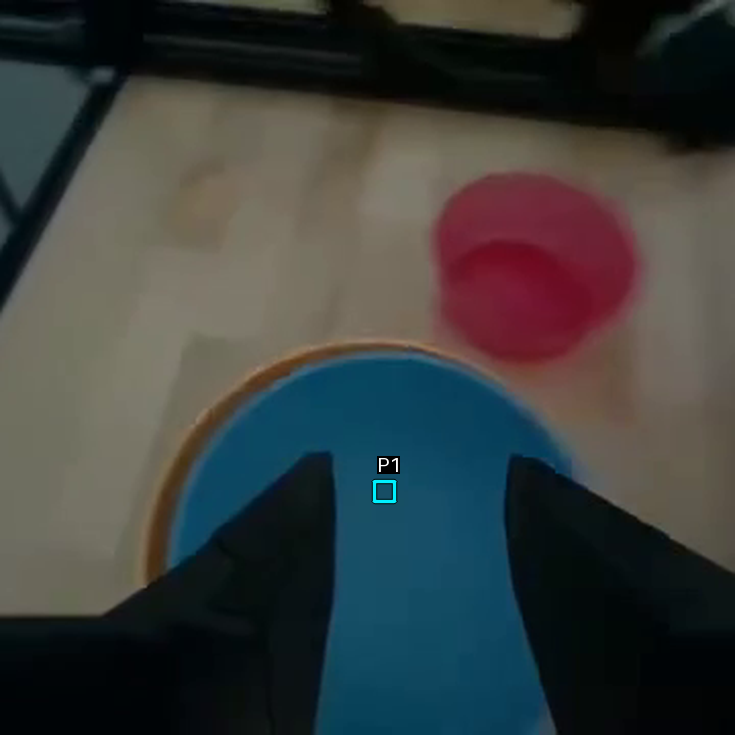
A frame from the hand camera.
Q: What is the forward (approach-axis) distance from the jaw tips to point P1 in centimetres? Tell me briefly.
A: About 15.5cm.
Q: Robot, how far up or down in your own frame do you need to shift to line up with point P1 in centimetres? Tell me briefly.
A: Should be 9.4cm down.
